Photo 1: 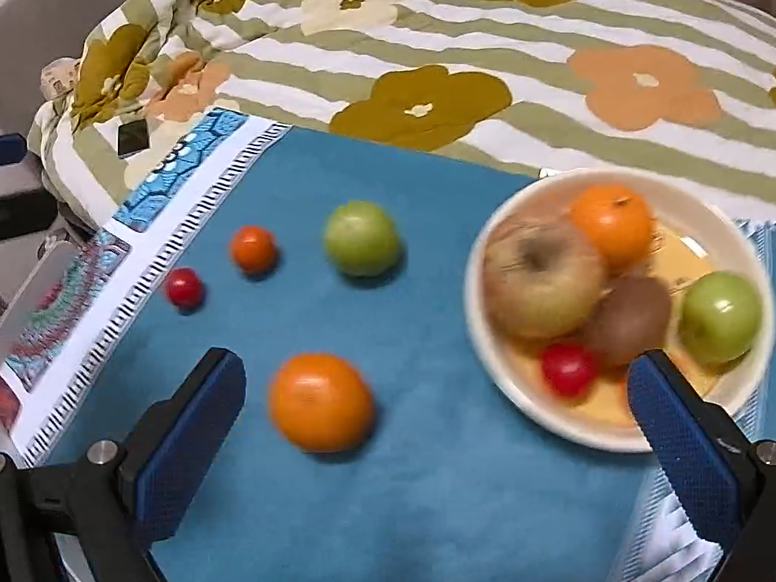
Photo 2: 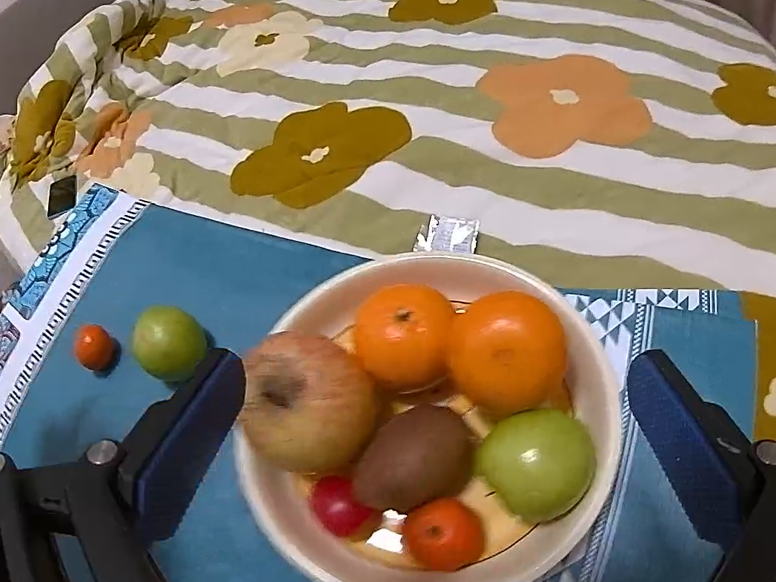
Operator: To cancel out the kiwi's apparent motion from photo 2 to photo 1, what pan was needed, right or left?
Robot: Right
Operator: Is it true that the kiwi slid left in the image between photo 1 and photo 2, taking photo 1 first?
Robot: Yes
